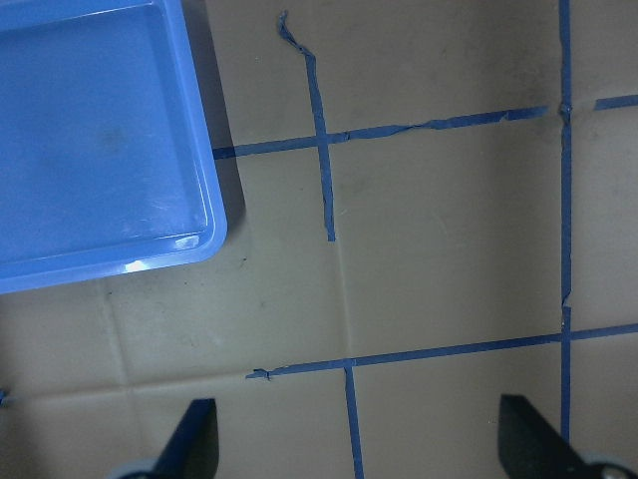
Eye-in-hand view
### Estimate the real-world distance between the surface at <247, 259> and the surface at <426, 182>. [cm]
19.7

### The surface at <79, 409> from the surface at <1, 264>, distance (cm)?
18.1

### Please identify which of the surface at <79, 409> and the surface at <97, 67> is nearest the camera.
surface at <97, 67>

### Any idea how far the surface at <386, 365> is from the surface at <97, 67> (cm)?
41.7

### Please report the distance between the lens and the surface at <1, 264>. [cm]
47.9

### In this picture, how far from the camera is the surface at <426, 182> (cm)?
46.1

